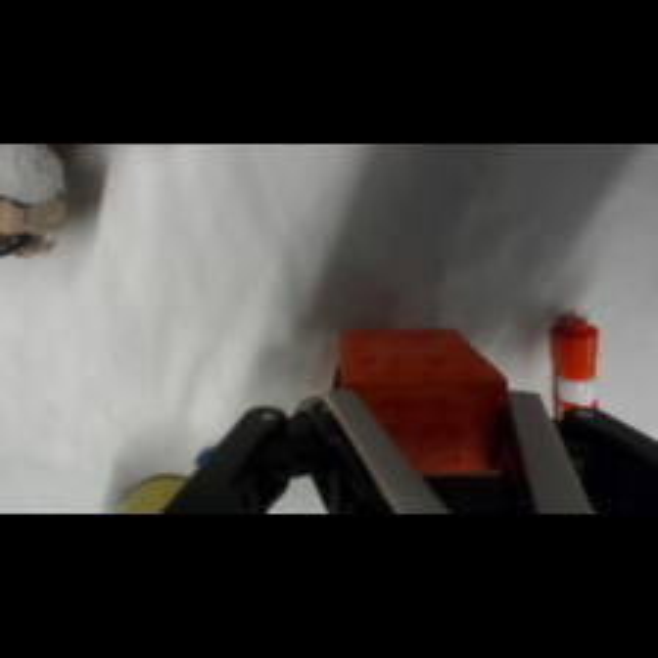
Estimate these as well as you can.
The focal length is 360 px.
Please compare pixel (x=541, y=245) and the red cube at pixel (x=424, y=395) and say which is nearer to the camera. The red cube at pixel (x=424, y=395).
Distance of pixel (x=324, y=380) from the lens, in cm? Approximately 19.3 centimetres.
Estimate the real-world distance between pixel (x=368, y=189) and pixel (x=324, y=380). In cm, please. Approximately 9.8 centimetres.
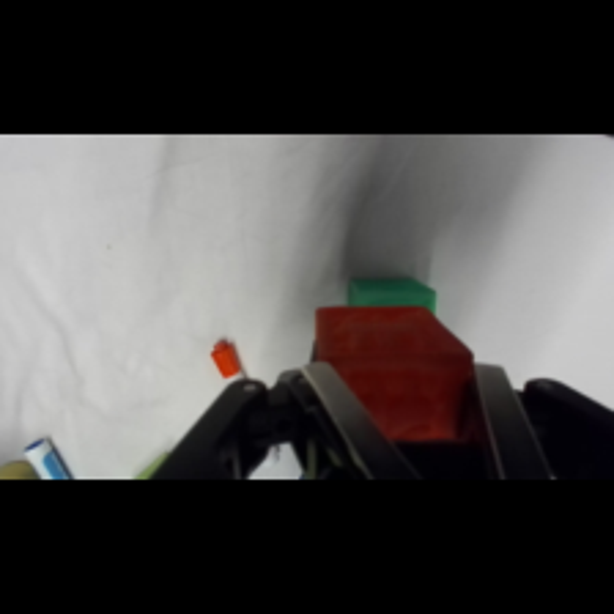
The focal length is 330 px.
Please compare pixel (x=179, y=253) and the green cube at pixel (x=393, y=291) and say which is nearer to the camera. The green cube at pixel (x=393, y=291).
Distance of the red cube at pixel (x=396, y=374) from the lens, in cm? Approximately 11.6 centimetres.
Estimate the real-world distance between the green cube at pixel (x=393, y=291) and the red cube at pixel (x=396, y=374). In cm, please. Approximately 12.5 centimetres.
